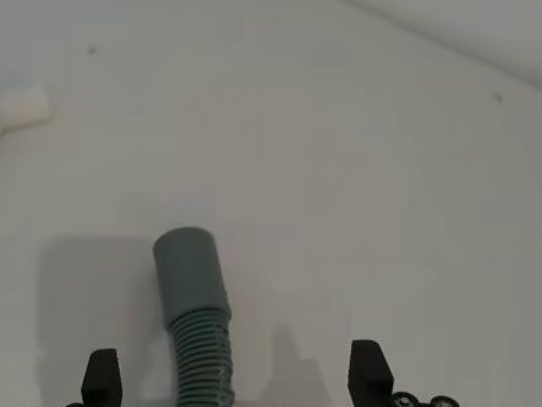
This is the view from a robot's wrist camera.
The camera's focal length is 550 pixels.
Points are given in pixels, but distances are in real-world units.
Pixel (x=520, y=144) and pixel (x=231, y=402) are nine inches apart.
Pixel (x=99, y=197) and pixel (x=261, y=388) are four inches apart.
Pixel (x=148, y=59) and pixel (x=264, y=395) are seven inches apart.
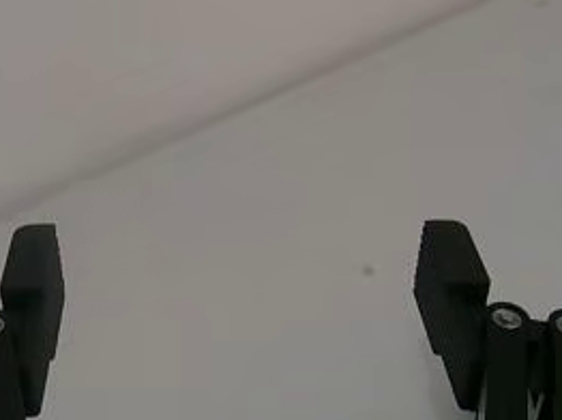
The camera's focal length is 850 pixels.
Pixel (x=322, y=234) and pixel (x=217, y=196) are two inches apart.
Pixel (x=535, y=391) and pixel (x=127, y=200) are eleven inches apart.
Pixel (x=61, y=198) and pixel (x=185, y=251) are three inches apart.
